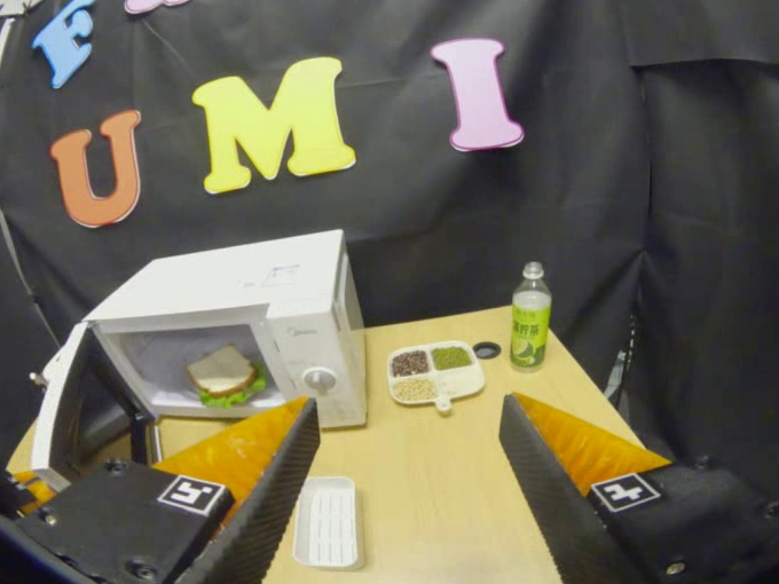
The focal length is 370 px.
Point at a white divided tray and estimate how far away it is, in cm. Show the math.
Location: (455, 381)
Edges: (388, 383), (483, 371)
Size in pixels = √((483 − 388)² + (383 − 371)²) = 96 px
Real size ≈ 16.0 cm
Depth = focal length × real size ÷ size in pixels = 370 × 16.0 ÷ 96 = 61.7 cm
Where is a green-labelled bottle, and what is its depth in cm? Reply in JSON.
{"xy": [532, 296], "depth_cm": 50.5}
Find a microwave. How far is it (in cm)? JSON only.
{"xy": [257, 296], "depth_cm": 44.1}
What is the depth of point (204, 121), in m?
0.708
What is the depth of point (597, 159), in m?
0.743
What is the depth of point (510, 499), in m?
0.332
